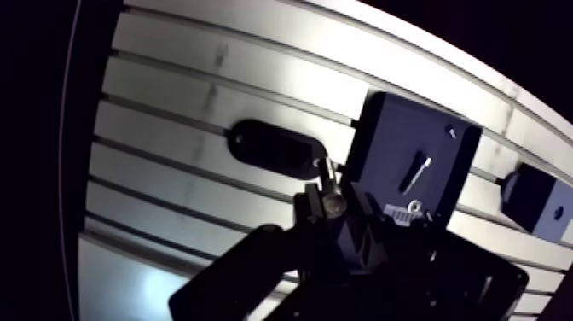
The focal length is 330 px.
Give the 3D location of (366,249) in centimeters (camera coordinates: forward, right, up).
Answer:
(13.9, 4.1, -3.8)

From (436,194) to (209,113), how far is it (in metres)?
0.27

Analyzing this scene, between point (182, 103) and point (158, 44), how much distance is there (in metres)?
0.07

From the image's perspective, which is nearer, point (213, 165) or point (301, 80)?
point (301, 80)

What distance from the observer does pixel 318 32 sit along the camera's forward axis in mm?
304

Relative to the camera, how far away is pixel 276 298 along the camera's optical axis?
0.38 metres

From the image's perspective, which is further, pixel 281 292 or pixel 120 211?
pixel 281 292

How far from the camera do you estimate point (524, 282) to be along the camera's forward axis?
86 mm

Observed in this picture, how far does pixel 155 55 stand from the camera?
0.31 meters

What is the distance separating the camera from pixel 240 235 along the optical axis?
1.194 ft

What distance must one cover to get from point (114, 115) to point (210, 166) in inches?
4.74

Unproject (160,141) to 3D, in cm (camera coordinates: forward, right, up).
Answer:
(33.3, -12.0, 2.4)

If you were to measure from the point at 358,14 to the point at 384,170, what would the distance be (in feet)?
0.54

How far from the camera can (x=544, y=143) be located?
1.104ft

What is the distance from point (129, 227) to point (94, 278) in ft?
0.32

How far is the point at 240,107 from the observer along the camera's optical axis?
12.74 inches

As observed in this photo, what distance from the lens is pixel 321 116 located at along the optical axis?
0.33 m

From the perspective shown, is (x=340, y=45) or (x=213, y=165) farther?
(x=213, y=165)

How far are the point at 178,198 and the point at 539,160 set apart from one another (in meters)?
0.48

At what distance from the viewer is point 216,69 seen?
0.31 meters

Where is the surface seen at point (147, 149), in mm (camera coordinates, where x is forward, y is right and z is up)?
(335, -136, 15)
